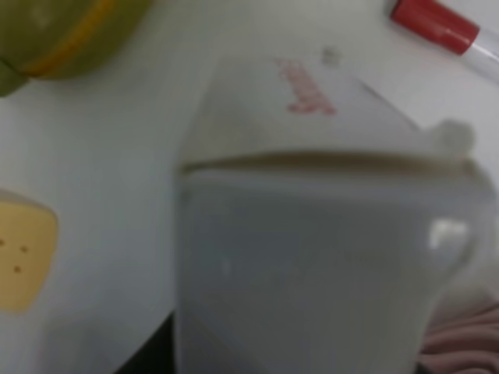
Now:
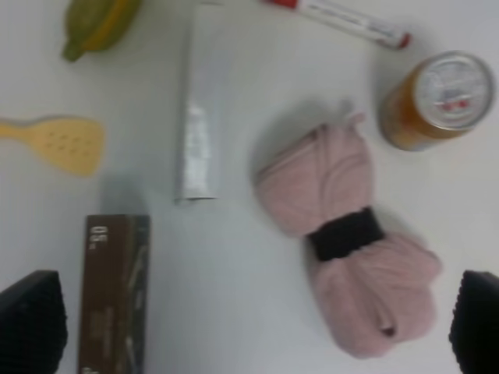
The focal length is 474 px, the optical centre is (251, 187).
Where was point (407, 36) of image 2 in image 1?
out of view
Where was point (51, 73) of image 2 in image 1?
out of view
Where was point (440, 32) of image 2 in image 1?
out of view
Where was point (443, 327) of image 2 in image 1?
out of view
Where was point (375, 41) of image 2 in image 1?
out of view
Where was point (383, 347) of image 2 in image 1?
out of view
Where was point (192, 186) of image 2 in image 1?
out of view
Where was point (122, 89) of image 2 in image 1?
[73, 138]
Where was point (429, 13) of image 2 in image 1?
out of view
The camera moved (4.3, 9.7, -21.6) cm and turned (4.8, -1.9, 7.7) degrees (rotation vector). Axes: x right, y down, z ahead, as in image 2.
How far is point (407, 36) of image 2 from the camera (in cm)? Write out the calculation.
Match in image 1: out of view, so can't triangulate
Estimated depth ≈ 43.2 cm
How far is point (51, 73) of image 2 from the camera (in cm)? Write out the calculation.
Match in image 1: out of view, so can't triangulate
Estimated depth ≈ 44.4 cm
